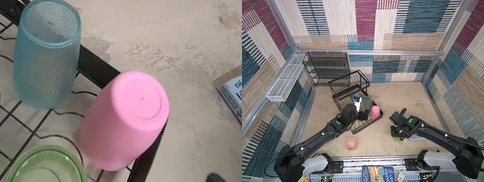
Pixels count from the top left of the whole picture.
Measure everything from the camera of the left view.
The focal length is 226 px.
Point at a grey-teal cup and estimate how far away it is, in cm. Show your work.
Pixel: (46, 54)
Edges: (14, 49), (79, 58)
Span in the image = sqrt((79 - 14)^2 + (58 - 49)^2) = 66 px
Physical span ≈ 6.6 cm
Distance from the camera = focal length * physical span / span in the image = 226 * 6.6 / 66 = 22.6 cm
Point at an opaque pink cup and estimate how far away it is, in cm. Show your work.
Pixel: (125, 121)
Edges: (96, 97), (151, 145)
Span in the image = sqrt((151 - 96)^2 + (145 - 97)^2) = 73 px
Physical span ≈ 6.7 cm
Distance from the camera = focal length * physical span / span in the image = 226 * 6.7 / 73 = 20.7 cm
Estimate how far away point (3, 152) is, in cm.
25.6
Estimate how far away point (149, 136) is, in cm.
19.9
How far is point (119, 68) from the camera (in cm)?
37.5
